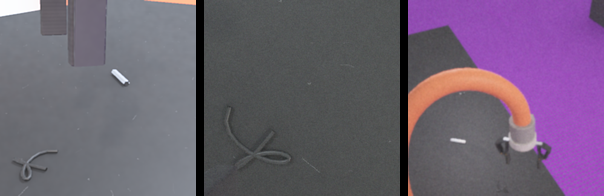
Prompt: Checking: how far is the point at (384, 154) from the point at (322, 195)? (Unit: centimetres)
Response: About 5.2 cm apart.

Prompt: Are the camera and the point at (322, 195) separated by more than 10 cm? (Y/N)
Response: Y.

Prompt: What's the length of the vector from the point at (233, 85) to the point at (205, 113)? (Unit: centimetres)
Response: The distance is about 2.7 cm.

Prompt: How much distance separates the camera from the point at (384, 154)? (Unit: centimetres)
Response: That's 26.0 cm.

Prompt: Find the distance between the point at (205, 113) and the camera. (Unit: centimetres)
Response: It's 27.2 cm away.

